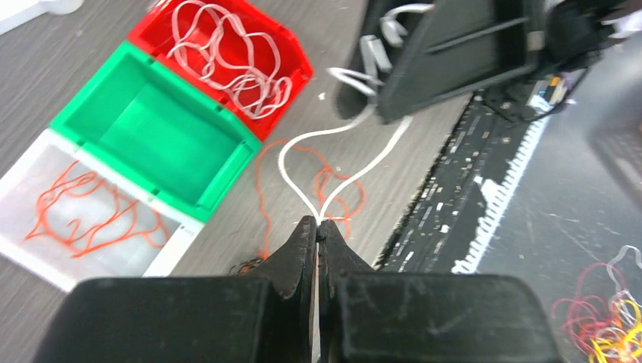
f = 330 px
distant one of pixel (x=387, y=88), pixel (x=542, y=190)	Pixel (x=542, y=190)
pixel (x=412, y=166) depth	48.4 centimetres
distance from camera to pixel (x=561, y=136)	53.8 centimetres
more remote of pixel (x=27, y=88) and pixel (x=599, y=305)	Pixel (x=599, y=305)
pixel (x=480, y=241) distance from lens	49.1 centimetres
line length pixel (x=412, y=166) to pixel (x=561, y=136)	27.4 centimetres
